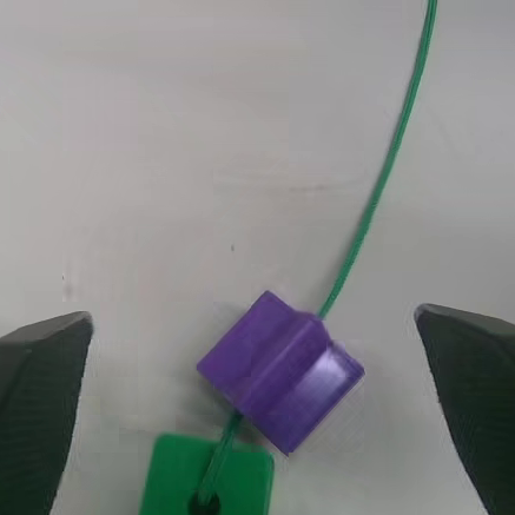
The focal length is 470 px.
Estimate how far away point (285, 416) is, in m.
0.106
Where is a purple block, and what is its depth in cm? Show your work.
Location: (277, 365)
Opposite edges: (235, 324), (328, 411)
Span in the image = sqrt((328 - 235)^2 + (411 - 324)^2) = 127 px
Physical span: about 3.0 cm
Depth = focal length * physical span / span in the image = 470 * 3.0 / 127 = 11.1 cm
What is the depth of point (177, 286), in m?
0.141
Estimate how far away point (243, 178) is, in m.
0.153
